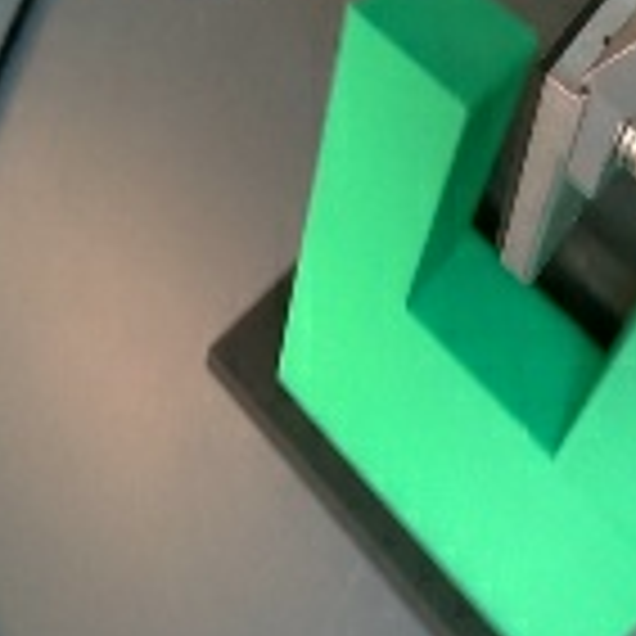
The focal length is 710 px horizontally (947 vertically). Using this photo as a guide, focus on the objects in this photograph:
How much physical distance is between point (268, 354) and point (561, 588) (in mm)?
96

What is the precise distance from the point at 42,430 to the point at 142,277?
0.214 ft

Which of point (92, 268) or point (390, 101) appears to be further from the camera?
point (92, 268)

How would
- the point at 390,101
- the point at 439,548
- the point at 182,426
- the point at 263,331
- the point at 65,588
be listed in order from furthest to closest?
1. the point at 65,588
2. the point at 182,426
3. the point at 263,331
4. the point at 439,548
5. the point at 390,101

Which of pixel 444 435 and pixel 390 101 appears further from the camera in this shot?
pixel 444 435

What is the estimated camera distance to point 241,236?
252 millimetres

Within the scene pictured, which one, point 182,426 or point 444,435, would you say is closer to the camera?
point 444,435

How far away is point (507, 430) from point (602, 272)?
0.04m

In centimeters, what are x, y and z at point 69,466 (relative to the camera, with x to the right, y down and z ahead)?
(-9.7, 4.3, 28.2)

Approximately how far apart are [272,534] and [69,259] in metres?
0.12

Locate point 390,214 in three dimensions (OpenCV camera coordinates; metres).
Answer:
(0.016, -0.017, 0.152)

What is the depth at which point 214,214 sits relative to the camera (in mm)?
256

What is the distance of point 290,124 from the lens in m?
0.24

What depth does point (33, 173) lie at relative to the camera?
11.34 inches

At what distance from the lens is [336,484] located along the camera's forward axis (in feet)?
0.66

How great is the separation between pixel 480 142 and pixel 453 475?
0.211 feet

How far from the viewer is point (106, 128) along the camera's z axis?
27.4 centimetres

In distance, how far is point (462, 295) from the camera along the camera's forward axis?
0.549 ft

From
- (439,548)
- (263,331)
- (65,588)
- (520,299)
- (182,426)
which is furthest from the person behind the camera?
(65,588)

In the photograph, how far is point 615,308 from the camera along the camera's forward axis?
0.16 meters

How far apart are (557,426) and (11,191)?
0.23 metres

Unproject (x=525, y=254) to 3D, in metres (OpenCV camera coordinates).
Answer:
(0.038, -0.009, 0.127)

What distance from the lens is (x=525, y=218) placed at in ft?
0.40
